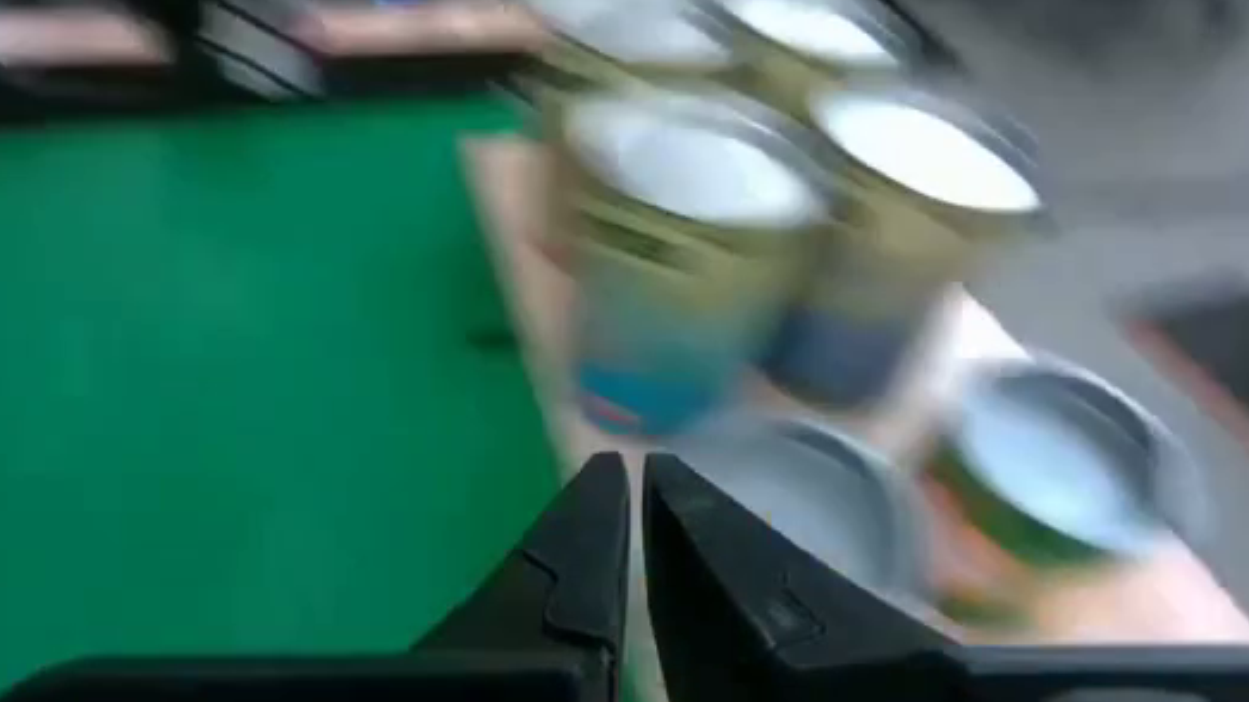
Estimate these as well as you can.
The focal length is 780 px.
- Which horizontal direction does the green-labelled can near (815, 32) take toward the green-and-orange labelled can near (1061, 473) in this image, right or left?
- Right
- Relative to the photo, should the green-and-orange labelled can near (1061, 473) be pushed down or up so it arrives at the green-labelled can near (815, 32)?
- Up
- Check this for me: is the green-and-orange labelled can near (1061, 473) wider than 5 cm? (yes/no)
- Yes
